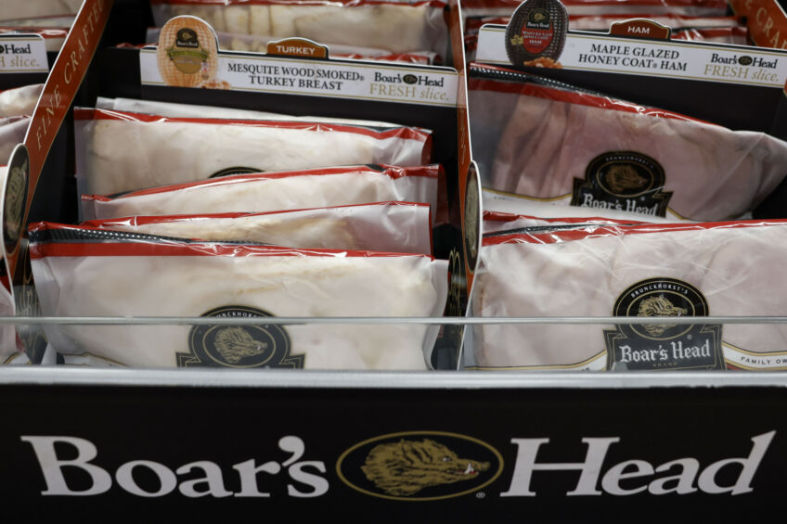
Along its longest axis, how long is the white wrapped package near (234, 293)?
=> 24.0cm.
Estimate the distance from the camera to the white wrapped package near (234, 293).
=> 58.3cm.
